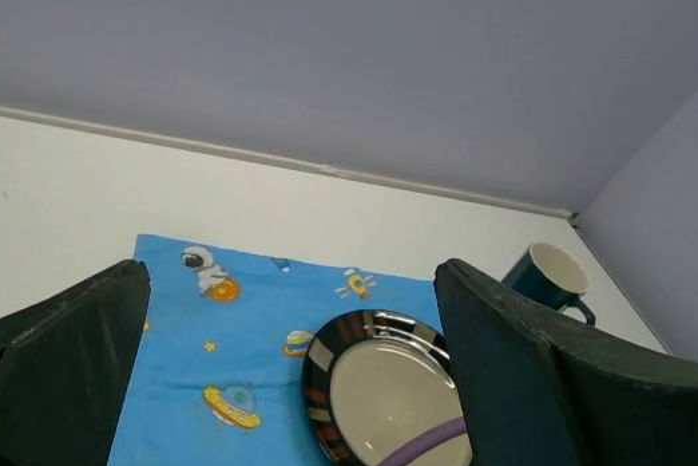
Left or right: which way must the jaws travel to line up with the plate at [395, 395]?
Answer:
right
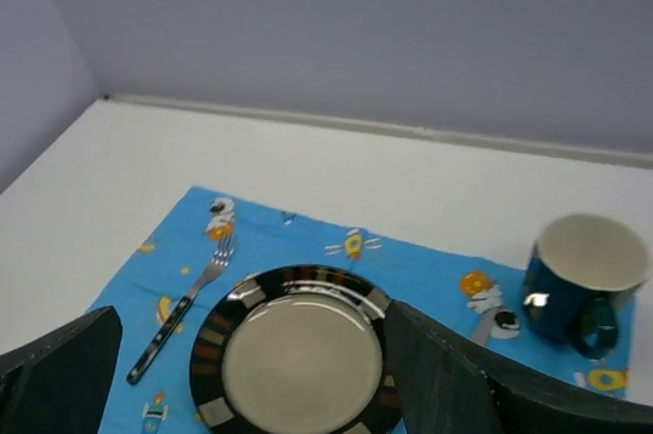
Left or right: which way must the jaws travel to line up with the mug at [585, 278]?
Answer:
right
